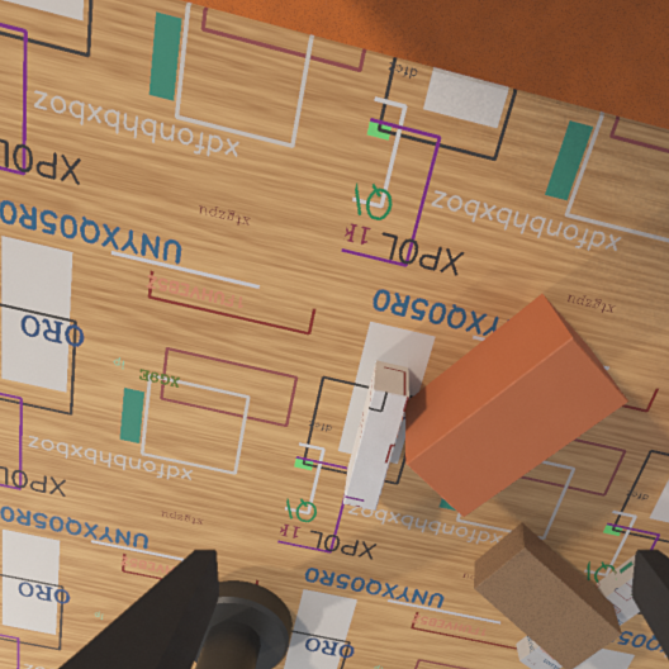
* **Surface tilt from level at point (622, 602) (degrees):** 0
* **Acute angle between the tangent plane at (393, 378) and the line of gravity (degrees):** 0
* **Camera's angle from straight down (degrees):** 23
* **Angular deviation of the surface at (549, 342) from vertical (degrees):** 0
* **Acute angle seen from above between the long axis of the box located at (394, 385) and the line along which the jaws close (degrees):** 77
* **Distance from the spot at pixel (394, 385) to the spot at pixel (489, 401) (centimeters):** 7.0
